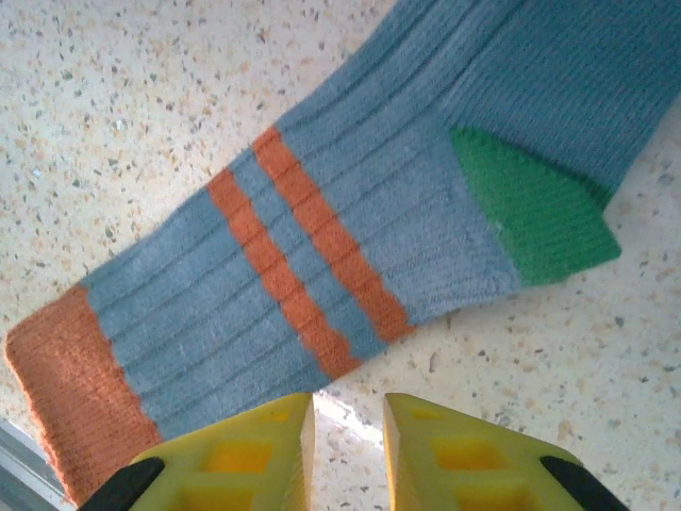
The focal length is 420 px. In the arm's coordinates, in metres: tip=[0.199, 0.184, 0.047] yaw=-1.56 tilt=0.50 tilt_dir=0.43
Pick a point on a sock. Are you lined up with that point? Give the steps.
Sock: pixel (443, 178)
Going straight down, the gripper lands at: (374, 369)
Offset right in the image ≈ 0.022 m
Offset up in the image ≈ 0.057 m
Image right, in the arm's axes = (cos(yaw), sin(yaw)) = (cos(-1.56), sin(-1.56)) = (0.011, -1.000)
Image up, in the arm's axes = (-sin(yaw), cos(yaw)) = (1.000, 0.011)
Move = offset right · image right + offset up · image up = 0.022 · (0.011, -1.000) + 0.057 · (1.000, 0.011) = (0.057, -0.021) m
Goal = tip + move = (0.199, 0.184) + (0.057, -0.021) = (0.256, 0.163) m
Length of the move = √(0.057² + (-0.021)²) = 0.061 m
Lined up (within 0.02 m)? 0.061 ≥ 0.02, so no
